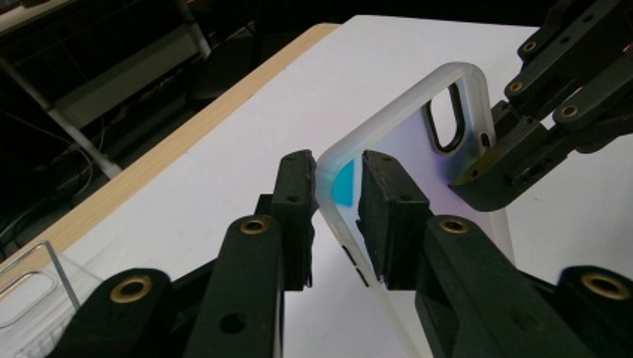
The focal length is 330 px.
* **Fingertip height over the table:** 16 cm
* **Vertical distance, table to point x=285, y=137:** 0 cm
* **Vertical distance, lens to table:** 25 cm
